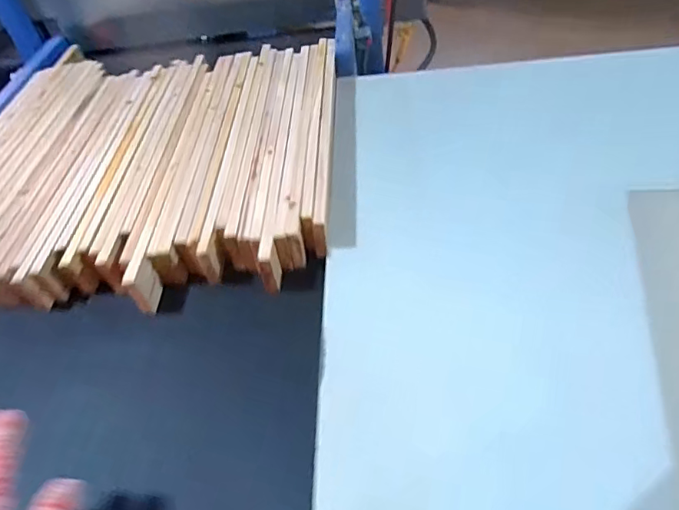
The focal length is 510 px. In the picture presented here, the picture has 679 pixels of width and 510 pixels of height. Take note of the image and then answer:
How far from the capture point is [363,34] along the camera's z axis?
39.46 inches

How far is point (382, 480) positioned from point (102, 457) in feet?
0.899

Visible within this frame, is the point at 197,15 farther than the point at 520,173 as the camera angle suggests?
Yes

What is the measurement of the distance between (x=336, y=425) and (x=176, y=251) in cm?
29.2

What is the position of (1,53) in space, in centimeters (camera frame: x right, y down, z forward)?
(-88.7, -53.0, 133.6)

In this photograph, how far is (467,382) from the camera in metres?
0.530

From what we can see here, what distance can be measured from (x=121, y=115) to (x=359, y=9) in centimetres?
49.1

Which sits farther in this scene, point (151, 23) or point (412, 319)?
point (151, 23)

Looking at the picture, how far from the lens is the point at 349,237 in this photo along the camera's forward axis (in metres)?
0.656

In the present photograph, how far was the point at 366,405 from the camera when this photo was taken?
0.508m

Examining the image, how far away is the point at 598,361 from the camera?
1.675 ft

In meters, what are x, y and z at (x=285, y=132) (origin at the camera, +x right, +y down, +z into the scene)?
(-0.080, -0.180, 0.747)

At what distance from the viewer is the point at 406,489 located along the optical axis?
454 millimetres

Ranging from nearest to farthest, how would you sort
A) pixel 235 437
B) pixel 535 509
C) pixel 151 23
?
pixel 535 509 < pixel 235 437 < pixel 151 23

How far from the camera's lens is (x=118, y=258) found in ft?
2.015

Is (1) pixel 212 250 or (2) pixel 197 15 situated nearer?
(1) pixel 212 250

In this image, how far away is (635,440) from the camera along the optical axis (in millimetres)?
442

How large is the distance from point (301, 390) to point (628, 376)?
12.72 inches

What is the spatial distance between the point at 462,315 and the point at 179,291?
0.349 m

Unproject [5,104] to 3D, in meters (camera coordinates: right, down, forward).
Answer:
(-0.602, -0.272, 0.917)

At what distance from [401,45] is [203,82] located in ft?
3.296

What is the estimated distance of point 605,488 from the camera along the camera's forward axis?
1.386ft

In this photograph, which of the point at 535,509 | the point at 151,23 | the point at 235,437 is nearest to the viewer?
the point at 535,509
